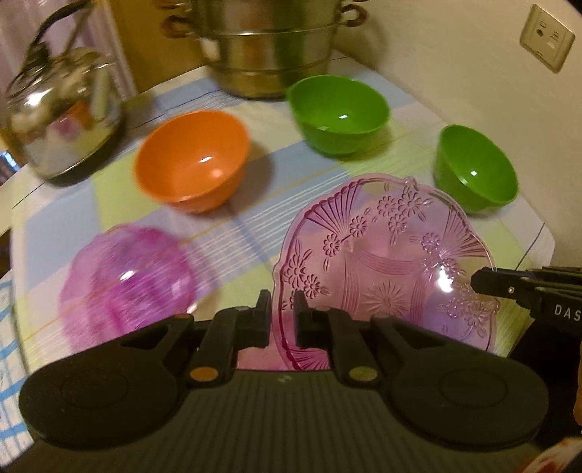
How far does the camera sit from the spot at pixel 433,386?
About 50 mm
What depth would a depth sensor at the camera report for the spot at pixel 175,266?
About 276 mm
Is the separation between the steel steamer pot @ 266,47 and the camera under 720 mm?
Yes
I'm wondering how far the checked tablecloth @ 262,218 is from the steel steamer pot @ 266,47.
About 270 mm
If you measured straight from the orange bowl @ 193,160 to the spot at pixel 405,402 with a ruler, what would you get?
About 374 mm
